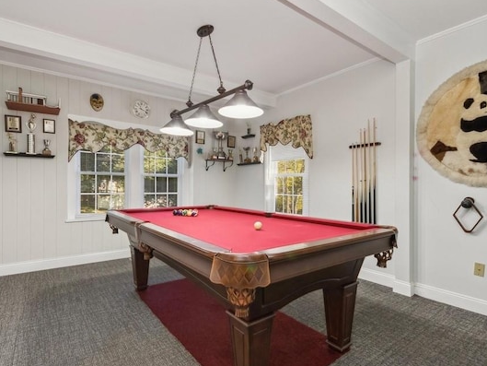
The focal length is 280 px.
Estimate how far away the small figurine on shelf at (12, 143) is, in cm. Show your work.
Endpoints: (11, 132), (13, 152)
Actual size ≈ 23.6 cm
Size in pixels = √((13 − 11)² + (152 − 132)²) = 20 px
Depth = focal length × actual size ÷ size in pixels = 280 × 23.6 ÷ 20 = 330.4 cm
